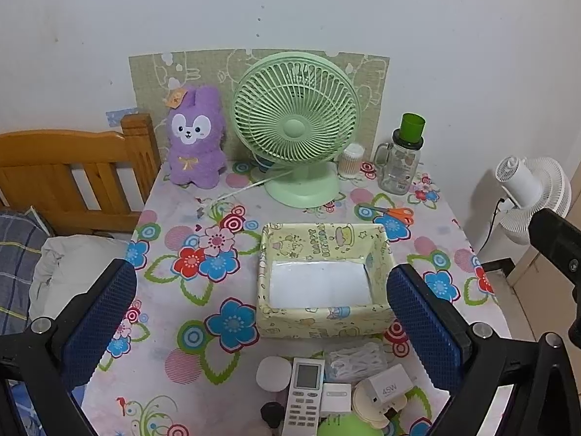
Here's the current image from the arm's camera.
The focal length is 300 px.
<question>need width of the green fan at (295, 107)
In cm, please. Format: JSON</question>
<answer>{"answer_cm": 20.5}</answer>
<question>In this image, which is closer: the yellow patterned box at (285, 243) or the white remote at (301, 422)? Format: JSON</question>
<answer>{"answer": "white remote"}</answer>
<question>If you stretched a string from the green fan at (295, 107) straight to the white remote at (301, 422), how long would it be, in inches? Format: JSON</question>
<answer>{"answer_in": 17.6}</answer>
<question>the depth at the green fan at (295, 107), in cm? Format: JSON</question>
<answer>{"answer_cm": 44.9}</answer>
